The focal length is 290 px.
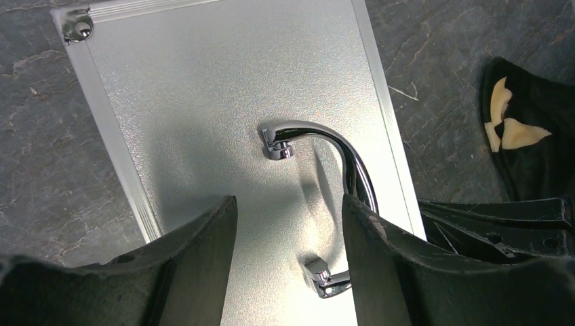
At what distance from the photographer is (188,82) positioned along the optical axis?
14.2 cm

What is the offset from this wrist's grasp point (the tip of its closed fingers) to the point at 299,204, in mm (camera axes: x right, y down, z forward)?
(6, 4, 13)

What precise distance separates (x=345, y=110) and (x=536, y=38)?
1.545 feet

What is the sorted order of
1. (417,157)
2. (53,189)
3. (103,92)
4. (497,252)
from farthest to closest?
(417,157) > (53,189) > (497,252) > (103,92)

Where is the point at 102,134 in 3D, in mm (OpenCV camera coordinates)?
(-86, -14, 132)

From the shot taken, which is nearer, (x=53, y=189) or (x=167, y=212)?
(x=167, y=212)

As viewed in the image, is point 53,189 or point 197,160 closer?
point 197,160

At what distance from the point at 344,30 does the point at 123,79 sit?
117 millimetres

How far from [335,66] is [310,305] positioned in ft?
0.450

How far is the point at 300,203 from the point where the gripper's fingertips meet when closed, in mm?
15

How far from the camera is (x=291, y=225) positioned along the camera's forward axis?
6.37 inches

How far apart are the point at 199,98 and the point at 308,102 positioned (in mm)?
57

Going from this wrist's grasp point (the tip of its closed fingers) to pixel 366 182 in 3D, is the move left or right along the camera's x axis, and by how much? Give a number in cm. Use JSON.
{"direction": "right", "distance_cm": 3.9}

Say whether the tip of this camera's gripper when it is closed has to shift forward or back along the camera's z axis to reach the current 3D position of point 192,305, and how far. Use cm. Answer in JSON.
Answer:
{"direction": "back", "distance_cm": 6.8}

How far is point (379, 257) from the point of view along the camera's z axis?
0.084m

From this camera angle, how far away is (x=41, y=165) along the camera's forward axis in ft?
0.837

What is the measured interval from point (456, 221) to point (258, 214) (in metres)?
0.177

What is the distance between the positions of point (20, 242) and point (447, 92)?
49.7 centimetres

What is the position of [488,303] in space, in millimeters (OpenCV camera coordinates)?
(29, 21, 43)

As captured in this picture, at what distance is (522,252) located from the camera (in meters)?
0.212

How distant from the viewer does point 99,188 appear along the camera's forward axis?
0.885 feet

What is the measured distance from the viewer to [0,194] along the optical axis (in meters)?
0.247

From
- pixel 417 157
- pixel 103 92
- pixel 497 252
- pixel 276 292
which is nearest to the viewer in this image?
pixel 103 92

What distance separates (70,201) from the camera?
263mm

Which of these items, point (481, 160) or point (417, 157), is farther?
point (481, 160)

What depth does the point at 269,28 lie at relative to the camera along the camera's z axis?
15.3 centimetres

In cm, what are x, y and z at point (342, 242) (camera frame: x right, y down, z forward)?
(2.9, 4.6, 17.2)
